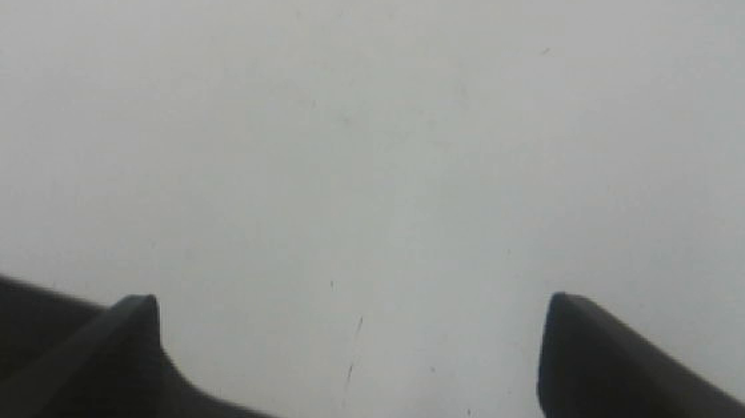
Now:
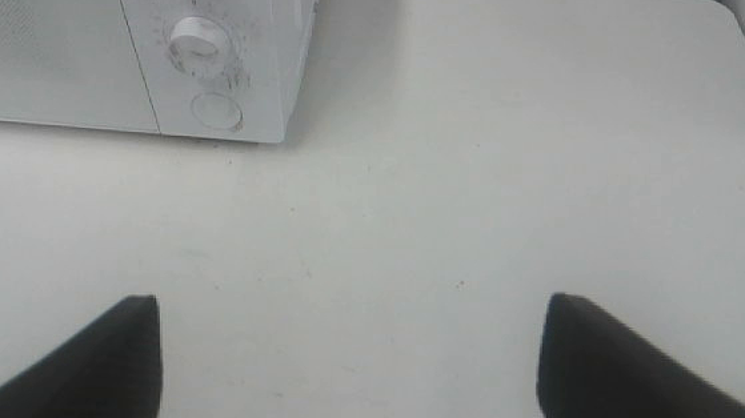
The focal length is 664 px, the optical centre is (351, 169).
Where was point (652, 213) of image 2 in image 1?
out of view
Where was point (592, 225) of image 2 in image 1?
[692, 21]
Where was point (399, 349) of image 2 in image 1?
[465, 106]
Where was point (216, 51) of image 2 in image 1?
out of view
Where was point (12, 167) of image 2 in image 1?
out of view
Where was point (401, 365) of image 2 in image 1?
[465, 120]
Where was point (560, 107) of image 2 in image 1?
out of view
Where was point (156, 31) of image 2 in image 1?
out of view
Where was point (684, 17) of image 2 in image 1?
out of view
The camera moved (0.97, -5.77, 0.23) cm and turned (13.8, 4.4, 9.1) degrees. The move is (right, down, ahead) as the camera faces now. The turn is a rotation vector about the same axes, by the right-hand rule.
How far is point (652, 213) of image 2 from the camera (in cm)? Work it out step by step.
In image 1: out of view, so can't triangulate
Estimated depth: about 47.5 cm
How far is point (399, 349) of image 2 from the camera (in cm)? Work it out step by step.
In image 1: (465, 106)
Lens distortion: small
Corrected for the turn = (465, 106) rotated by (-13.8, -4.4, -9.1) degrees = (415, 253)
Disparity in y = 253 - 349 = -96 px
Pixels from centre = 253 - 169 = 84 px
Depth = (focal length * move down - pixels from centre * move ahead) / disparity = (664 * (-5.77) - 84 * 0.23) / (-96) = (-3831.28 - 19.32) / (-96) = -3850.6 / (-96) = 40.1 cm
